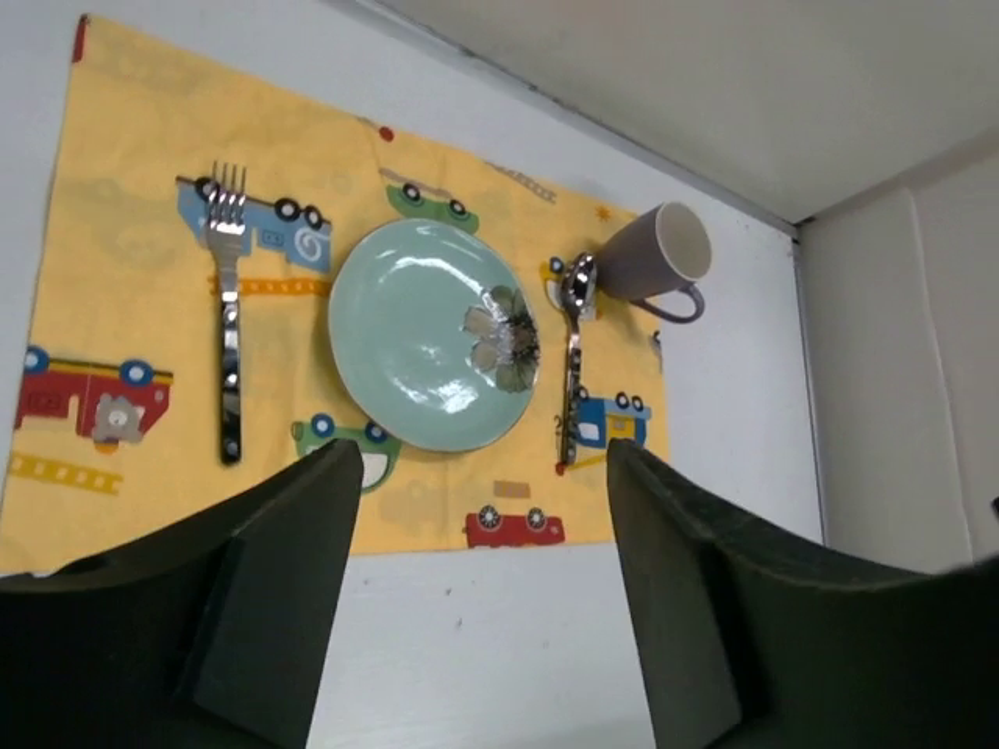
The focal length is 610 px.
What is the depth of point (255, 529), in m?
0.09
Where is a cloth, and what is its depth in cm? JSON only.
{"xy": [116, 433], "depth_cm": 37.6}
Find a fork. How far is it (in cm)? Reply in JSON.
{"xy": [227, 198], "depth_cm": 44.1}
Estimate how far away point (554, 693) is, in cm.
52.3
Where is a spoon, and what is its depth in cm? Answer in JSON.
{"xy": [578, 287], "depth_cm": 61.1}
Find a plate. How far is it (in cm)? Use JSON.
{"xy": [431, 320], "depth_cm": 51.6}
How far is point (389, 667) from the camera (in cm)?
44.6
